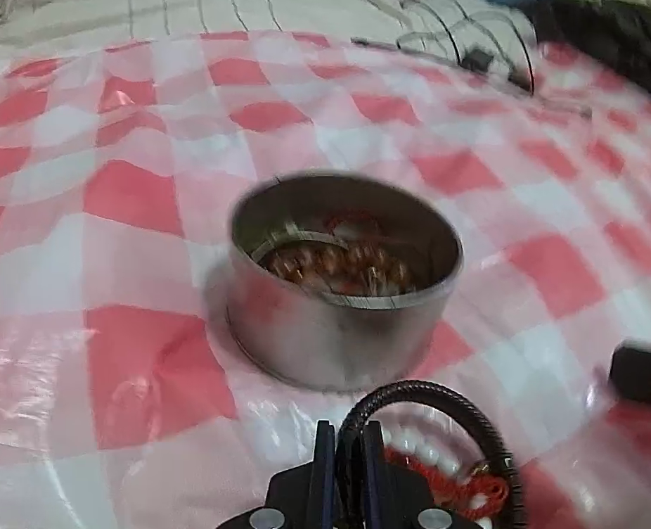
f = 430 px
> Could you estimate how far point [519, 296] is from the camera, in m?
0.21 meters
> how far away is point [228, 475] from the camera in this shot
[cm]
13 centimeters
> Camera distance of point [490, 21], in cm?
77 centimeters
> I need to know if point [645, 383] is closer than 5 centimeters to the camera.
No
